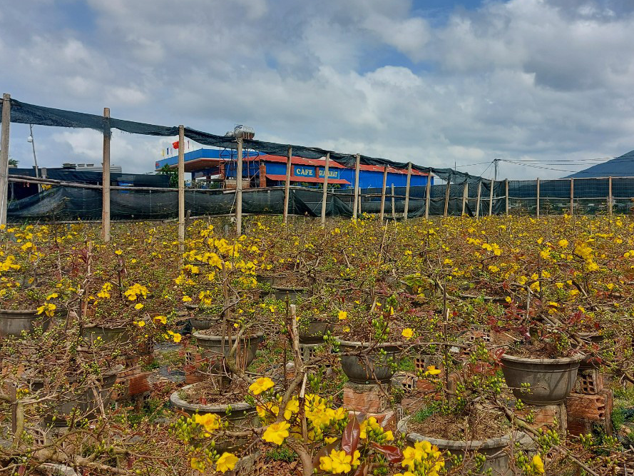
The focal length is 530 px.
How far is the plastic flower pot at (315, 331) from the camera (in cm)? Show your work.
Opposite edges: (298, 330), (331, 330)
Actual size ≈ 32.2 cm
Size in pixels = 331 − 298 = 33 px
Distance from the camera = focal length × actual size / size in pixels = 530 × 32.2 / 33 = 517.2 cm
